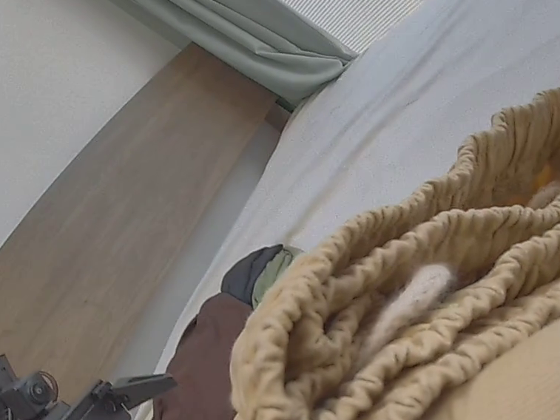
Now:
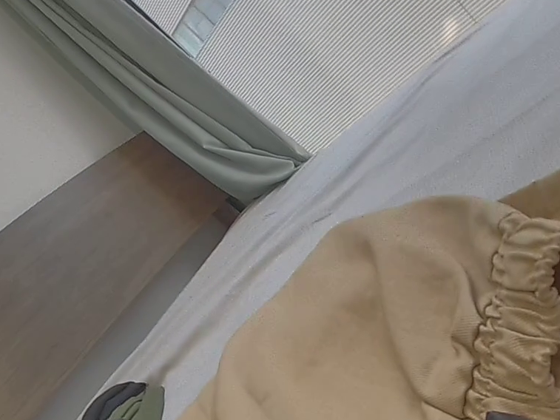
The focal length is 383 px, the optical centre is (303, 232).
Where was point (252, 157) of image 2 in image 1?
[301, 59]
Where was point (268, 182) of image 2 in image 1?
[318, 81]
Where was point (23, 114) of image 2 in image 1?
[72, 42]
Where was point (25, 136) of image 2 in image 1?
[79, 62]
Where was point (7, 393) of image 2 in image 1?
[117, 293]
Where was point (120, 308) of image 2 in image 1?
[201, 206]
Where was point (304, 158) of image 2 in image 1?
[351, 57]
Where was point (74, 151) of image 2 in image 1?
[128, 70]
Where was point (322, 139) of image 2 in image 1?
[365, 36]
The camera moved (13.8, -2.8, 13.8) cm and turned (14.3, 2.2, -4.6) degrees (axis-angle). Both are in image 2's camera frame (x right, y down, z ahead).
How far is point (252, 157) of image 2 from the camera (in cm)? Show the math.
Same point in image 1: (301, 59)
Lens distortion: too large to triangulate
Depth ≈ 116.2 cm
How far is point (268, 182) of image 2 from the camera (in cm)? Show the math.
Same point in image 1: (318, 81)
Lens distortion: too large to triangulate
Depth ≈ 116.9 cm
